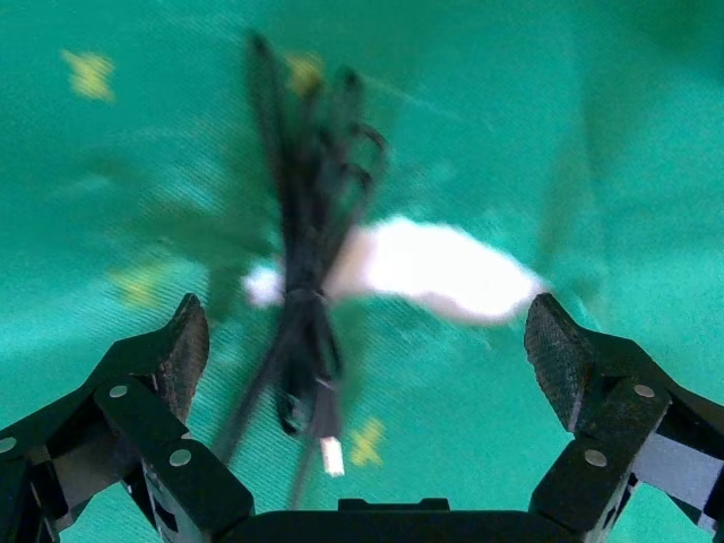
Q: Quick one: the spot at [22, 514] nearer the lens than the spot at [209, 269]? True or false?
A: True
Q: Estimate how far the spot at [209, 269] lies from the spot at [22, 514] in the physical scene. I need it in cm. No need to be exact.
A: 10
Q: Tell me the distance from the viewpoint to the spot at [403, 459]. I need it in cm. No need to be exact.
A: 18
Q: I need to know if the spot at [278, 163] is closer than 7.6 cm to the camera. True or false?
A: False
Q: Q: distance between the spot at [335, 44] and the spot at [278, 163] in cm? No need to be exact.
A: 5
